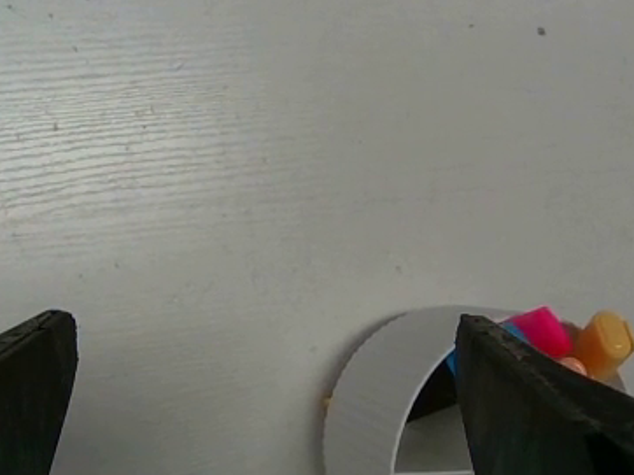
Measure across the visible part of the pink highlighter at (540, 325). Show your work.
Physical span: about 2.8 cm
Edges: (524, 312), (571, 351)
Span in the image = sqrt((571 - 524)^2 + (351 - 312)^2) = 61 px
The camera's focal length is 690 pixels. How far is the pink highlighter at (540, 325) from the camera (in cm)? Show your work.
Depth = focal length * physical span / span in the image = 690 * 2.8 / 61 = 31.7 cm
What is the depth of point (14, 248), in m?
0.33
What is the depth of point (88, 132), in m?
0.34
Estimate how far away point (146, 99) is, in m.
0.35
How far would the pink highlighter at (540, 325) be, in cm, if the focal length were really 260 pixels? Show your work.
Depth = focal length * physical span / span in the image = 260 * 2.8 / 61 = 11.9 cm
